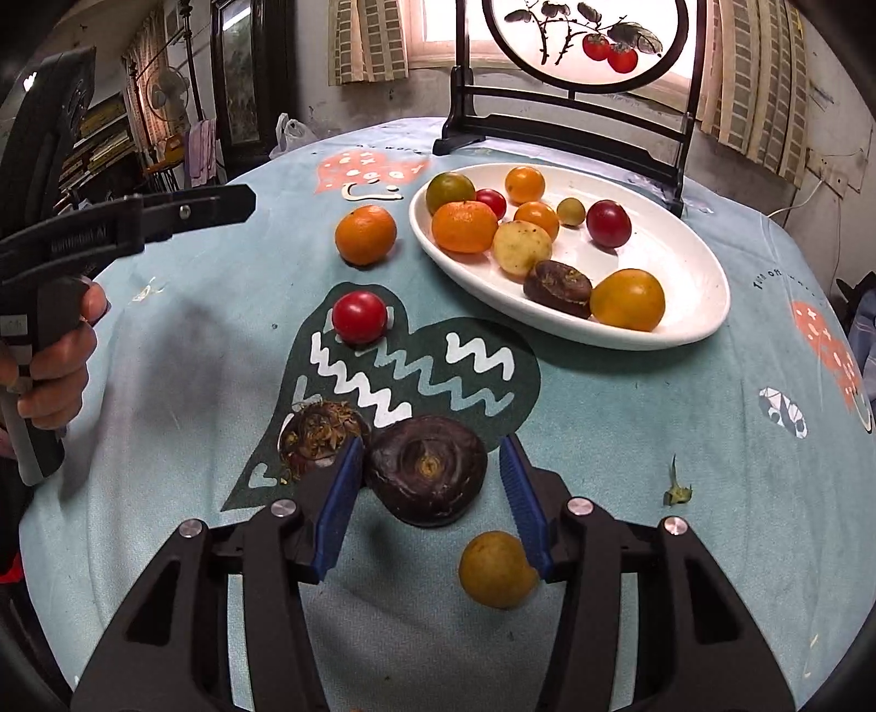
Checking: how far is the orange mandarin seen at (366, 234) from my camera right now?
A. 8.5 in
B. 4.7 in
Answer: A
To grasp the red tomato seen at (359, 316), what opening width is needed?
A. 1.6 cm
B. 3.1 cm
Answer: B
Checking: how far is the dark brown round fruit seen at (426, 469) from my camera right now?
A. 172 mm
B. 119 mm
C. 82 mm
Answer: B
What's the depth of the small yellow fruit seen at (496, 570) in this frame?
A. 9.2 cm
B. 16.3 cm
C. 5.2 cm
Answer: A
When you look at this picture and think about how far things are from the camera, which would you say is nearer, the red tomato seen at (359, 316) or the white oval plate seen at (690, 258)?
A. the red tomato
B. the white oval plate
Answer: A
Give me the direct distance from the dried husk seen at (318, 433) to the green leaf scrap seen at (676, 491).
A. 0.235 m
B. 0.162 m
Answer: B
